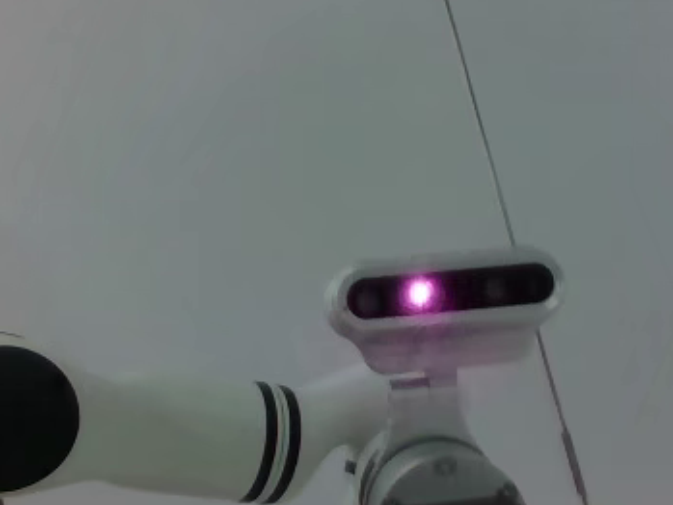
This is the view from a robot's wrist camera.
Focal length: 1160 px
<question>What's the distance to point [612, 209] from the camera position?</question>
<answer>80.0 cm</answer>
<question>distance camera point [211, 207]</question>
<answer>81.4 cm</answer>
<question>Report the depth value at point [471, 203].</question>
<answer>80.4 cm</answer>
